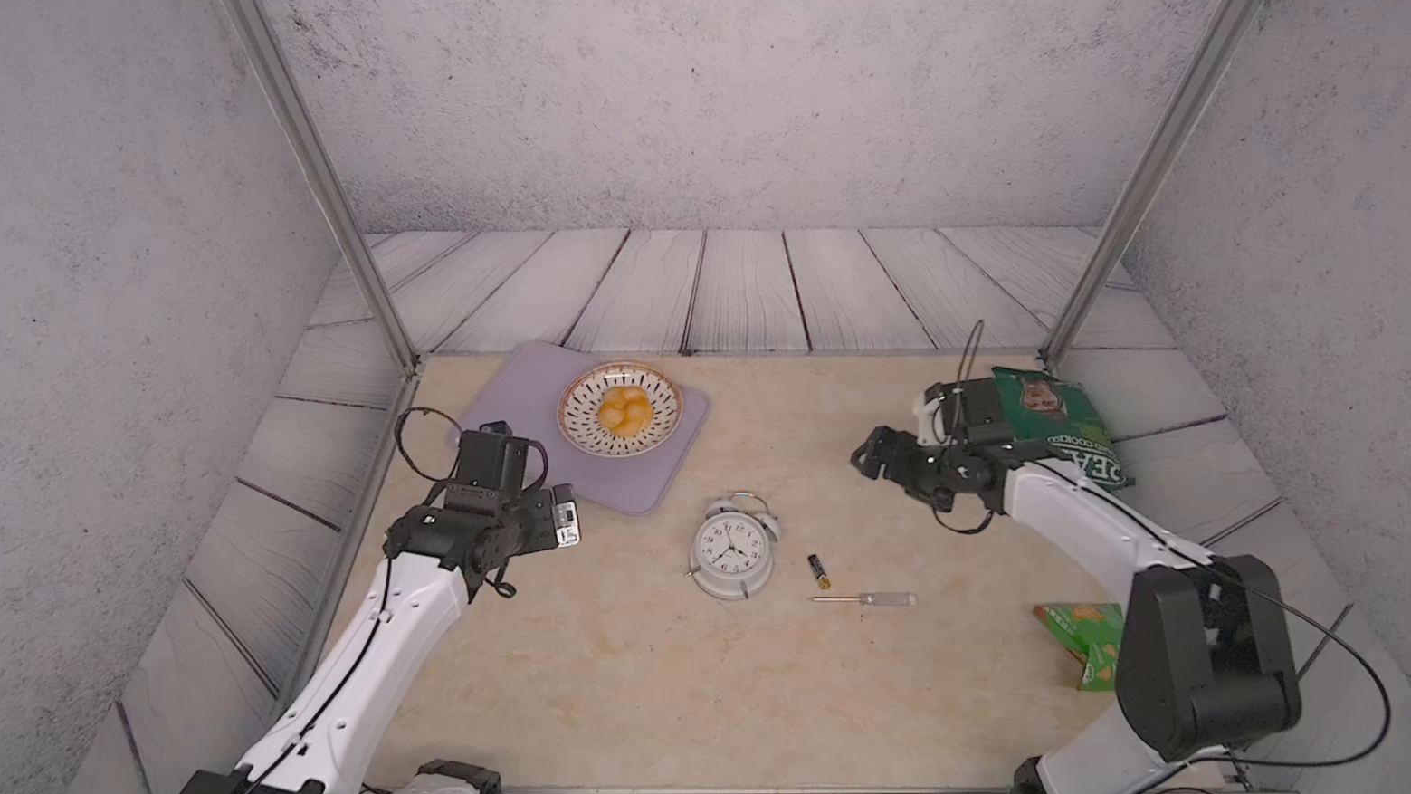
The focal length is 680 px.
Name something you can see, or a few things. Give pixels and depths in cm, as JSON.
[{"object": "yellow fruit in bowl", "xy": [627, 411], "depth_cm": 110.6}]
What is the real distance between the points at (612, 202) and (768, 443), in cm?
45.0
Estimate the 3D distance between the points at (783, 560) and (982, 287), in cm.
58.9
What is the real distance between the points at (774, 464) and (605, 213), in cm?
47.3
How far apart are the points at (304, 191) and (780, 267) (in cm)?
71.9
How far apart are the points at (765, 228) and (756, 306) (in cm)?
15.4
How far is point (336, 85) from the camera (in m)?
0.905
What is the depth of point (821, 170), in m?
1.003
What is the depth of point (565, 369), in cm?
121.9
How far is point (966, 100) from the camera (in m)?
0.926
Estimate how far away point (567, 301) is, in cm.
118.9
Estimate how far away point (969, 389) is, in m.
0.727
